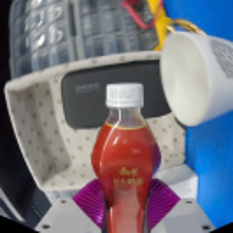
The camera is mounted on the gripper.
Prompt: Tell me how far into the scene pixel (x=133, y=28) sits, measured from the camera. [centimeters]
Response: 33.1 cm

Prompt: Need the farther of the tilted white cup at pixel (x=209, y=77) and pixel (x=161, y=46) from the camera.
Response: pixel (x=161, y=46)

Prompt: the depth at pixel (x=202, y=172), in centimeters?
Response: 25.4 cm

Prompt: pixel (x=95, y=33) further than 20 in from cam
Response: nope

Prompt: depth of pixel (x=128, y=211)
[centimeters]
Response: 10.2 cm

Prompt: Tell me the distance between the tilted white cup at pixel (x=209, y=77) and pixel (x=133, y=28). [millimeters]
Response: 303 mm

